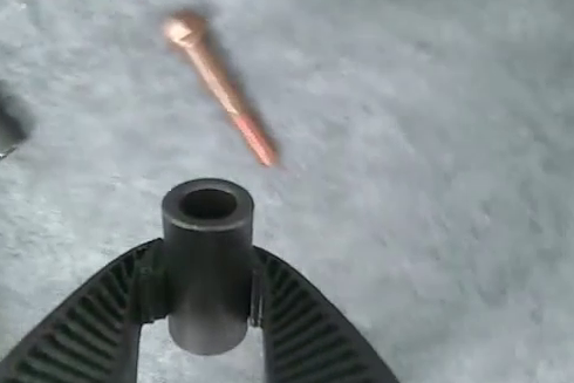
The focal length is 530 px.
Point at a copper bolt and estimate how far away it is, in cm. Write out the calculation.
Pixel: (184, 26)
Edges: (174, 14), (270, 141)
Apparent size = sqrt((270 - 174)^2 + (141 - 14)^2) = 159 px
Physical size: about 6.7 cm
Depth = focal length * physical size / apparent size = 530 * 6.7 / 159 = 22.3 cm
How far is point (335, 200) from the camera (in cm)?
24.3
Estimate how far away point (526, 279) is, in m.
0.250
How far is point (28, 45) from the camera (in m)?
0.227
